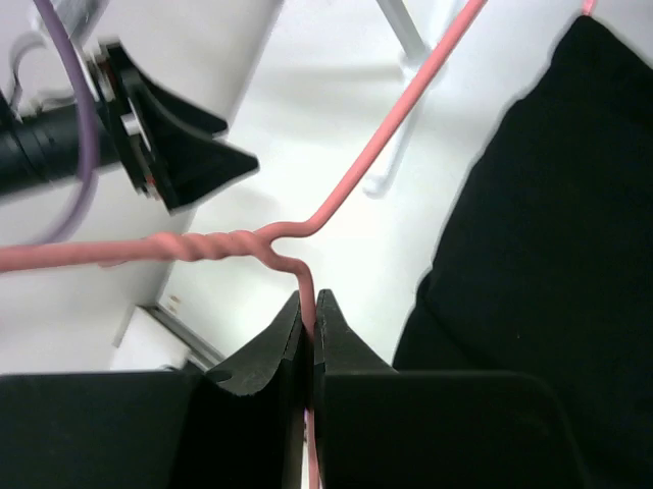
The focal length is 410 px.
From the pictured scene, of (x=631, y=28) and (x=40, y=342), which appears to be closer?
(x=631, y=28)

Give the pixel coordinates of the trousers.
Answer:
[551, 214]

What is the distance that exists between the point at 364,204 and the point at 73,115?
35.7 centimetres

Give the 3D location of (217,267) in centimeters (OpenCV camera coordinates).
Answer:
(-18.9, 3.4, 68.9)

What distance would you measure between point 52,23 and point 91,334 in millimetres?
639

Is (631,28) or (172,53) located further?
(172,53)

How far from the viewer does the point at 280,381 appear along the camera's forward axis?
70mm

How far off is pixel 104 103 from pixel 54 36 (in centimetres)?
4.6

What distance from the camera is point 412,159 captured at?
0.531 meters

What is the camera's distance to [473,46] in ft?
1.704

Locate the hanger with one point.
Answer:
(357,172)

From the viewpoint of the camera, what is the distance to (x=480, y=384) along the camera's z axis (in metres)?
0.033

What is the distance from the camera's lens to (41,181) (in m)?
0.299

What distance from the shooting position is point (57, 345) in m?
0.701

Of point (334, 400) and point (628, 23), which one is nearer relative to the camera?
point (334, 400)

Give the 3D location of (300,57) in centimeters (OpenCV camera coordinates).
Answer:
(-4.8, -32.7, 69.0)

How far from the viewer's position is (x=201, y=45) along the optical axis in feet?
2.315

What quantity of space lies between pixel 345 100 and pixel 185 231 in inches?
15.34

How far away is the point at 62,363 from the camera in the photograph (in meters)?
0.720
